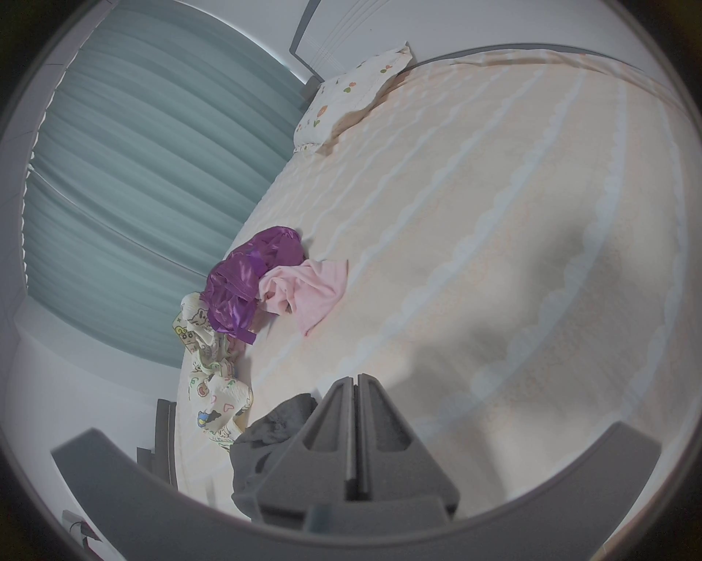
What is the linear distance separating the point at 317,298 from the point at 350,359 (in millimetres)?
81

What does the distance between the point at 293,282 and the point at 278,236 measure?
103 mm

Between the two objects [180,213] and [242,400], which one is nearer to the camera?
[242,400]

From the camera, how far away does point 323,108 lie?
45.5cm

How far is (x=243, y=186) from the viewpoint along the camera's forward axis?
1197 mm

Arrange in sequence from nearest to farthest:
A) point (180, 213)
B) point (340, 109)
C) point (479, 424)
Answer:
point (479, 424), point (340, 109), point (180, 213)

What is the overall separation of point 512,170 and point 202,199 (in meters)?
1.660

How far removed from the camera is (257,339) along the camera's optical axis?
0.988 ft

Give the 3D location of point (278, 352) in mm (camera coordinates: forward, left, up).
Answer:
(244, 101, -98)

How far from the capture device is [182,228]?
114.1cm

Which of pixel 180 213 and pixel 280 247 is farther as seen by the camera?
pixel 180 213

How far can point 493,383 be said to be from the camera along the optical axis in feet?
0.284

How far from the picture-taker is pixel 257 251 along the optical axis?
24.3cm

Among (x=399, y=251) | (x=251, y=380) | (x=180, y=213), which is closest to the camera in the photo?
(x=399, y=251)

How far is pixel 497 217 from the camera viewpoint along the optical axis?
122 mm

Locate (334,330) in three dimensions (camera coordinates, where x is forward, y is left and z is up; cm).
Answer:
(19.1, 1.7, -5.1)

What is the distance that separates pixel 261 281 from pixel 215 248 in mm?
1512

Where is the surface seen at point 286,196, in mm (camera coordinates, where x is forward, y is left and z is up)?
(551, 202, 268)

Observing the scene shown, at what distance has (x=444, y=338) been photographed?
0.119m

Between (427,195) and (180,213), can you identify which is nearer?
(427,195)

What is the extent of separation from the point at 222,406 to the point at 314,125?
737 millimetres

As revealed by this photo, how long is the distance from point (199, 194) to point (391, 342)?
1618 millimetres

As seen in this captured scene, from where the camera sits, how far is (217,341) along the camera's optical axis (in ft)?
0.987
